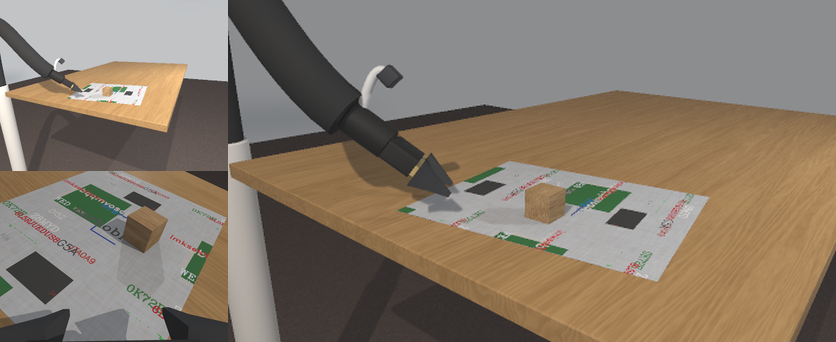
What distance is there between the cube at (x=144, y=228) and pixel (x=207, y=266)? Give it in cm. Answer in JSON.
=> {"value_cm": 11.3}
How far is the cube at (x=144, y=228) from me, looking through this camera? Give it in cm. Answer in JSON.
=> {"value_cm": 23.5}
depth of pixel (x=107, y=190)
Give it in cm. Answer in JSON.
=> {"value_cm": 36.9}
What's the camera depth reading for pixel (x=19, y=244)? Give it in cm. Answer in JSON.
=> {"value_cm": 23.7}
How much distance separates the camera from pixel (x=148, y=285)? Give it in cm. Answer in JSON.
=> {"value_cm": 22.2}
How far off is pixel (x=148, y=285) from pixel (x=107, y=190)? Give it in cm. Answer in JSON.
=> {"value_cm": 23.4}
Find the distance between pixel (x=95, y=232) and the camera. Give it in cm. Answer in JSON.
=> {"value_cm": 27.5}
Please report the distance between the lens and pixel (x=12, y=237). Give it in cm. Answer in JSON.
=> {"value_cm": 24.3}
